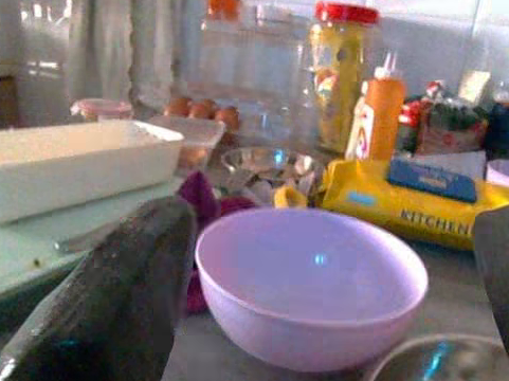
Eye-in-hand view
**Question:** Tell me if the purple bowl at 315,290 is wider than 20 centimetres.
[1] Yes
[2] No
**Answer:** 2

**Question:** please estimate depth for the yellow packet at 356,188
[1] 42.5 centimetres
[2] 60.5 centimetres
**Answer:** 1

